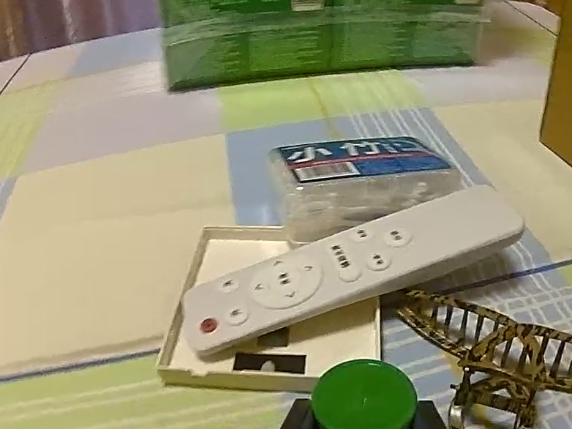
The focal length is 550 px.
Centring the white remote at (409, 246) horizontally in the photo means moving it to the left.
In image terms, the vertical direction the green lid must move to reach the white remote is up.
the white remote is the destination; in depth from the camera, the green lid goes farther
